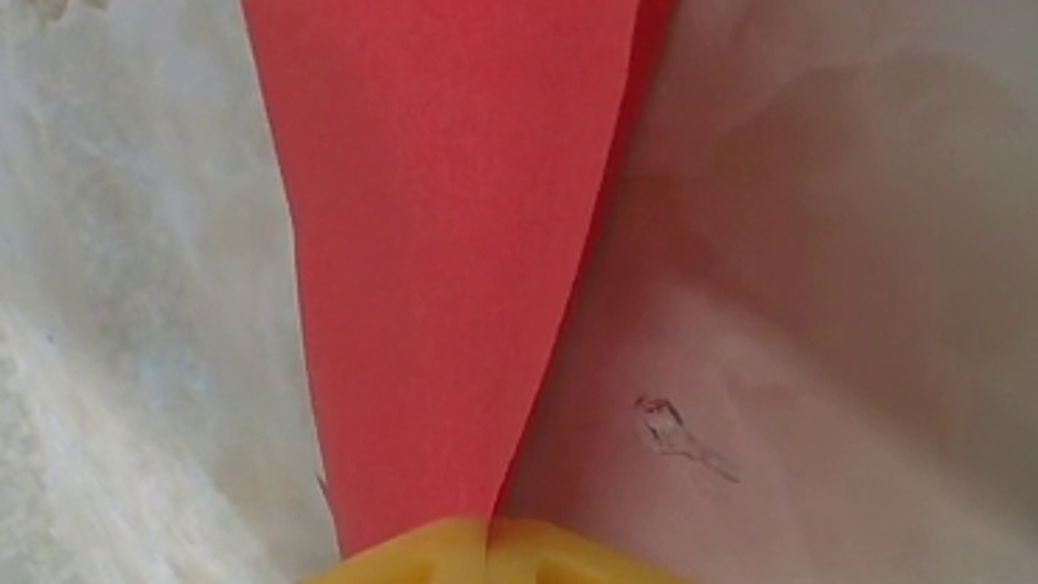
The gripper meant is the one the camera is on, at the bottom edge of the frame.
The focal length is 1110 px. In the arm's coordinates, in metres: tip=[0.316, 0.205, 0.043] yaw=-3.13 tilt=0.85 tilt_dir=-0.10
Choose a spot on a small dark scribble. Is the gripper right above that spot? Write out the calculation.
Small dark scribble: at (683, 436)
Where the gripper would land: (737, 418)
Gap right in the picture ≈ -0.006 m
Gap up in the picture ≈ -0.006 m
Picture right, in the arm's axes = (cos(yaw), sin(yaw)) = (cos(-3.13), sin(-3.13)) = (-1.000, -0.012)
Picture up, in the arm's axes = (-sin(yaw), cos(yaw)) = (0.012, -1.000)
Move = gap right × picture right + gap up × picture up = -0.006 × (-1.000, -0.012) + (-0.006) × (0.012, -1.000) = (0.006, 0.006) m
Goal = tip + move = (0.316, 0.205) + (0.006, 0.006) = (0.322, 0.211) m
Length of the move = √(0.006² + 0.006²) = 0.008 m
Lined up (within 0.02 m)? 0.008 < 0.02, so yes
